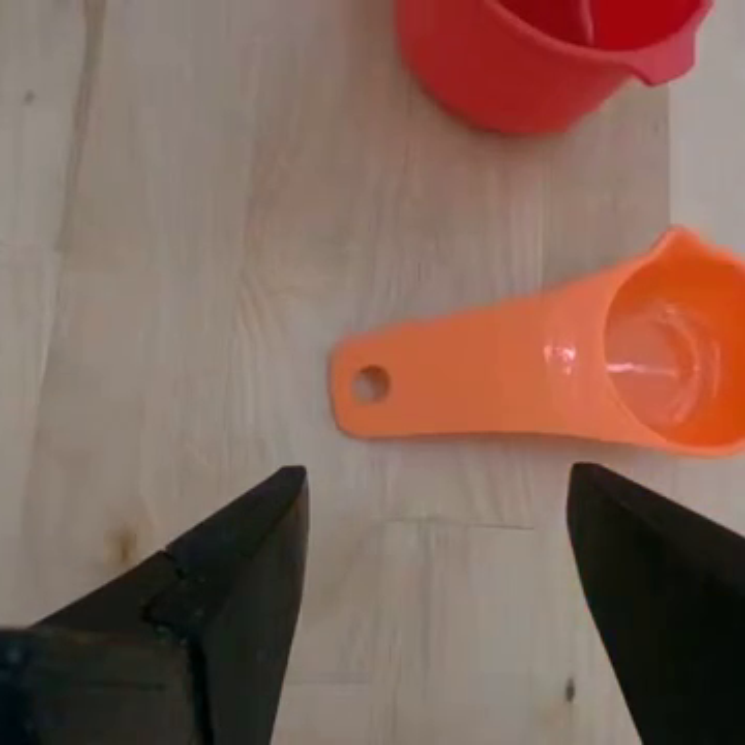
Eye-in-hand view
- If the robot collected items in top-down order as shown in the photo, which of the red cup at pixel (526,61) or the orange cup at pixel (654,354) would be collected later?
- the orange cup
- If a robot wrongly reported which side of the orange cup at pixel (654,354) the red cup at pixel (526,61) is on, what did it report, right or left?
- right
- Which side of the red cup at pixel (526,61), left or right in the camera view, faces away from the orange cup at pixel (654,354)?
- left
